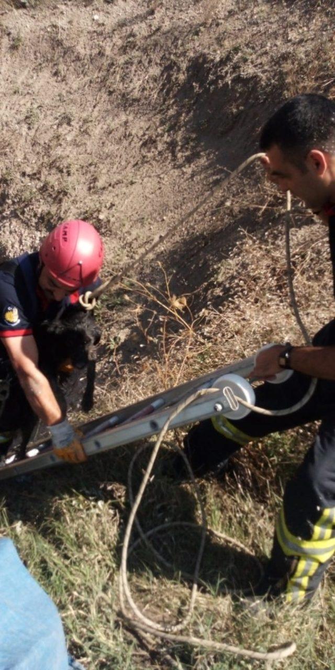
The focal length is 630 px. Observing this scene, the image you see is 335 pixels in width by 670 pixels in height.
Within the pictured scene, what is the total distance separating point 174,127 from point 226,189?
1.88 metres

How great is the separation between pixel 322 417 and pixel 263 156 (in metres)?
1.11

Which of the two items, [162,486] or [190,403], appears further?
[162,486]

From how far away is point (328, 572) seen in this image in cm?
271

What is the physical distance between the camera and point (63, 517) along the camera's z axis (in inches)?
119

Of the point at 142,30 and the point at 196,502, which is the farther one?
the point at 142,30

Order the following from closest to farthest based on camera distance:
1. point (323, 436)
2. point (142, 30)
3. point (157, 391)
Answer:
point (323, 436)
point (157, 391)
point (142, 30)

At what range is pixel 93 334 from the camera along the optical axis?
3285mm

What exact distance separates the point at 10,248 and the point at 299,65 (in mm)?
3992

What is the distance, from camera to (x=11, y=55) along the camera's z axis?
9.77 meters

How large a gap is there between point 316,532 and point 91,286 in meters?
1.64

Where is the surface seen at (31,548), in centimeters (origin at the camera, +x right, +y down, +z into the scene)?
(-63, 99, 294)

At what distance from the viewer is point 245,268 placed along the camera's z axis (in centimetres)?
482

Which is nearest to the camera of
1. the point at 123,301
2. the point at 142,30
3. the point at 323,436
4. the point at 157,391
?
the point at 323,436

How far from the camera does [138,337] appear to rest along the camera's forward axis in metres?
5.73

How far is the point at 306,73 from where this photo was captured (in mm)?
5664

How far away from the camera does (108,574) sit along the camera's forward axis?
2.81 metres

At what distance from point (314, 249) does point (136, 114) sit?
14.6 feet

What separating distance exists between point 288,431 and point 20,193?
19.2 feet

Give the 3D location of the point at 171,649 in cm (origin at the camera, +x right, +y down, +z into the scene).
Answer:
(2, 124, 250)

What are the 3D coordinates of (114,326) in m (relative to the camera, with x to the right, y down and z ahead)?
(-0.51, -0.08, 6.04)

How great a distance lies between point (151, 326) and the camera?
5.72 metres

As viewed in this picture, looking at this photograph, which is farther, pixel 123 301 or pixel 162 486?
pixel 123 301
